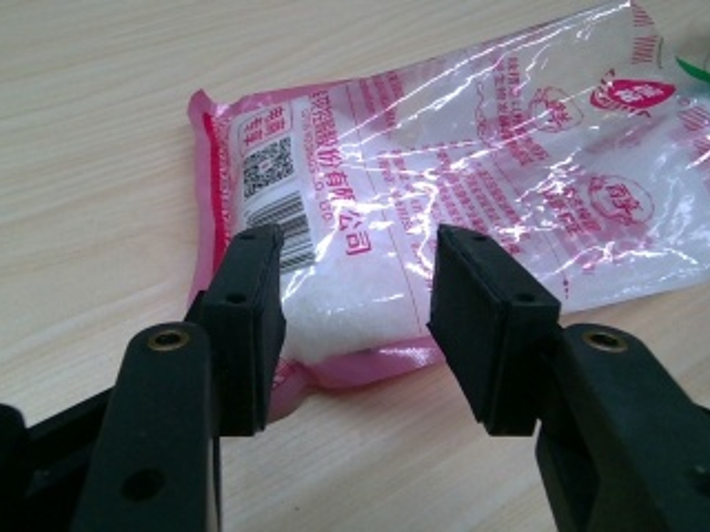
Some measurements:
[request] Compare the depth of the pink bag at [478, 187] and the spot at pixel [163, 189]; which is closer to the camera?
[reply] the pink bag at [478, 187]
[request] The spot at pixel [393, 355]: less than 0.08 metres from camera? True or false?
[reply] false
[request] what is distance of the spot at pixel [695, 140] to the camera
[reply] 0.17 metres
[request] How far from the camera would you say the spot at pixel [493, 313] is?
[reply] 0.08 metres
